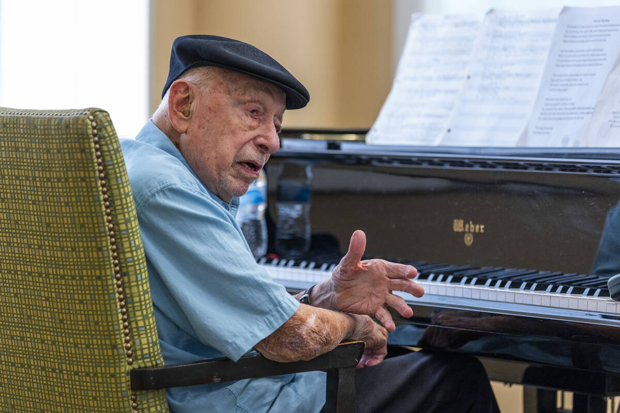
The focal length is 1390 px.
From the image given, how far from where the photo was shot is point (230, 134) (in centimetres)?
278

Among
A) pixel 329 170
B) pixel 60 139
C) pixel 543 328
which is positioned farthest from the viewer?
pixel 329 170

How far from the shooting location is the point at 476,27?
4965 mm

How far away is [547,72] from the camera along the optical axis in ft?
14.3

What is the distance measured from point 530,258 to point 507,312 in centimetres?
46

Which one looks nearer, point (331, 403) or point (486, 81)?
point (331, 403)

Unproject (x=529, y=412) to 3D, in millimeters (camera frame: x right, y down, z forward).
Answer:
(772, 725, 4902)

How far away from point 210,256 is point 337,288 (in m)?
0.70

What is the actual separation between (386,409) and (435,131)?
5.45ft

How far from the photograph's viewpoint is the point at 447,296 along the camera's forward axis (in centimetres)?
351

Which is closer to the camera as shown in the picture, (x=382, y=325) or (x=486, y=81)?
(x=382, y=325)

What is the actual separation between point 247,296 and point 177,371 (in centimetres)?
17

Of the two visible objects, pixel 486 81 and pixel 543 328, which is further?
pixel 486 81

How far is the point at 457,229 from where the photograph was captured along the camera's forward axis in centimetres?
394

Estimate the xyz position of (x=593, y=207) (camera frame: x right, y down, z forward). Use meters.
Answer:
(0.72, 0.00, 3.55)

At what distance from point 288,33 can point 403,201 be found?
4442 millimetres

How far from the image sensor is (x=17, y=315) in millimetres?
2430

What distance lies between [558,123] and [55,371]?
7.18 feet

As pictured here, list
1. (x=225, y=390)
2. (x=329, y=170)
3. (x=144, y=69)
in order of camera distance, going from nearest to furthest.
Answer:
(x=225, y=390) → (x=329, y=170) → (x=144, y=69)

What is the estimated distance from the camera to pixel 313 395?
2877 millimetres

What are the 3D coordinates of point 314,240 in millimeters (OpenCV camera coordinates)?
(14, 108, 4395)

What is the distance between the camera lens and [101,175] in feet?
7.18

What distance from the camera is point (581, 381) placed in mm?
3479
